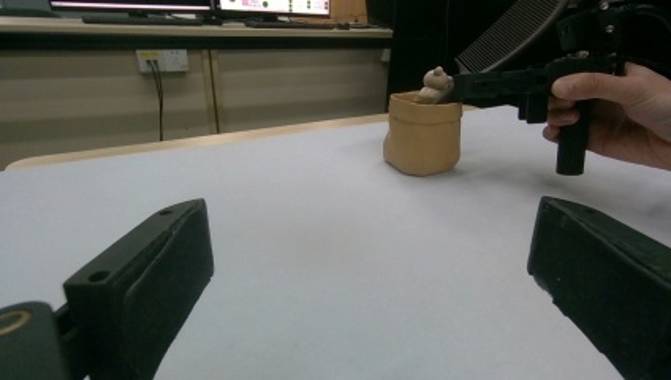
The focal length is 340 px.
From the look of it, the pouch at 423,135 is 35 centimetres from the camera.
From the look of it, point 323,306 is 20 centimetres from the camera.
From the look of it, point 366,37 is 152 centimetres from the camera.
From the look of it, point 287,184 is 34 centimetres from the camera.
From the look of it, point 464,16 is 130 centimetres from the camera.
From the look of it, point 76,57 is 115 centimetres from the camera.
